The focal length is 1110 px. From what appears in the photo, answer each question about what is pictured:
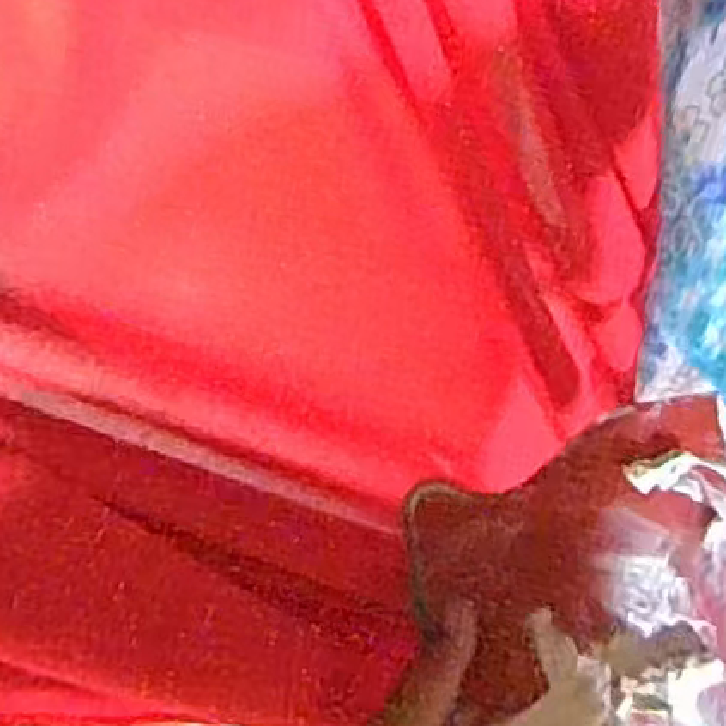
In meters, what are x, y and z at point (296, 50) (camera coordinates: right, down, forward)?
(-0.019, -0.092, 0.332)

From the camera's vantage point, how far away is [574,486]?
1.514 ft

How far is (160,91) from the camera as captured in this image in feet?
1.001

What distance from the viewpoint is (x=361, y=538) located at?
0.450 metres

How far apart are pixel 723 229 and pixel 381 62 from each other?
0.729 feet

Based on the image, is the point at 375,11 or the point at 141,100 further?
the point at 375,11

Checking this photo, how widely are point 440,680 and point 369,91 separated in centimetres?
22.9

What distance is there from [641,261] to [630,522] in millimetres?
149

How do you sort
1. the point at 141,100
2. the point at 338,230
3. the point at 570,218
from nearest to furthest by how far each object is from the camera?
the point at 141,100
the point at 338,230
the point at 570,218

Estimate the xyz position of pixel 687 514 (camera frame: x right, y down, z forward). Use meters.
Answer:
(0.136, 0.063, 0.453)

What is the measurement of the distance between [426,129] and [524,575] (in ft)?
0.602

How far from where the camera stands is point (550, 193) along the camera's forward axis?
0.471 m

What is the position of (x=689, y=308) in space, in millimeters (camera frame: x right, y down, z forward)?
(161, -27, 534)

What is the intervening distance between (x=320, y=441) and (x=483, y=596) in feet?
0.300

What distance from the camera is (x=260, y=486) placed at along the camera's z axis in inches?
16.88

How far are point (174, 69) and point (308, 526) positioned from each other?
198 mm

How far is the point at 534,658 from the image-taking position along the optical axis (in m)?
0.439

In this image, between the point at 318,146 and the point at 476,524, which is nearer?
the point at 318,146

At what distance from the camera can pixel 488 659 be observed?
0.442 meters

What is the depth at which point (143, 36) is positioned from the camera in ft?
0.952

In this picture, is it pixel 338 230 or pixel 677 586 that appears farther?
pixel 677 586

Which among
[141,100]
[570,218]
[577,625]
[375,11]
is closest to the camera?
[141,100]

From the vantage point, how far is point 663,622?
0.438m
